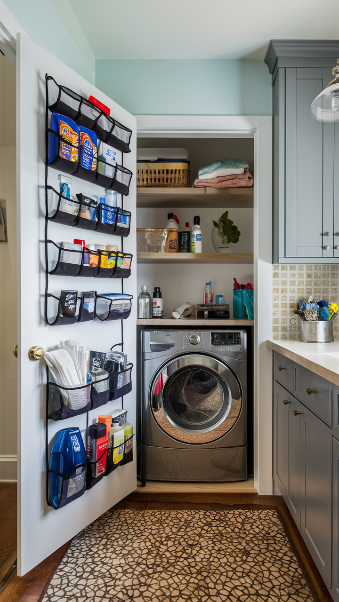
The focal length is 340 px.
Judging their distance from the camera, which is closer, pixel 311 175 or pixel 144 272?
pixel 311 175

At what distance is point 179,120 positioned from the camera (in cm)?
206

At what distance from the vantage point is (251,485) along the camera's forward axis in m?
2.14

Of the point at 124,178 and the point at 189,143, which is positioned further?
the point at 189,143

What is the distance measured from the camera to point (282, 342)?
6.55ft

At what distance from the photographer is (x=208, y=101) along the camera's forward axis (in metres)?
2.07

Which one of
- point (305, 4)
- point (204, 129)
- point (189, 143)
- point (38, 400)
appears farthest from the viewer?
point (189, 143)

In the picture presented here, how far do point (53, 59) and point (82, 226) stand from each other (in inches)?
26.8

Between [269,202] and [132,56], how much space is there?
3.95 ft

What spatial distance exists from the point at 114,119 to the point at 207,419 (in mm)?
1825

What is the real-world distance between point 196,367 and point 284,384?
55 cm

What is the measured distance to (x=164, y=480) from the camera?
7.11 ft

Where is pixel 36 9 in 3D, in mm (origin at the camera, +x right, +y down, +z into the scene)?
(-555, -1218, 1434)

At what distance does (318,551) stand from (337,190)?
172 cm

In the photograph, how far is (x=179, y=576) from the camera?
4.74 ft

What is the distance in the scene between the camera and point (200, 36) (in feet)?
6.11

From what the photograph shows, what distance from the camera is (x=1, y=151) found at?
2053 millimetres

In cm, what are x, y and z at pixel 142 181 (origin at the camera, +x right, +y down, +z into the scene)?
(-18, -78, 225)

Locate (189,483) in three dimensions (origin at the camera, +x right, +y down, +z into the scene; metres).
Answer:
(0.13, 1.15, 2.17)

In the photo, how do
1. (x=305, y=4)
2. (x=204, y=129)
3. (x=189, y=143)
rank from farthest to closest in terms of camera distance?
1. (x=189, y=143)
2. (x=204, y=129)
3. (x=305, y=4)

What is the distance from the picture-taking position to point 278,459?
1920 millimetres

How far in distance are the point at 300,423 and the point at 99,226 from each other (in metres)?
1.29

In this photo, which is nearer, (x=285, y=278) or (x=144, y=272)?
(x=285, y=278)
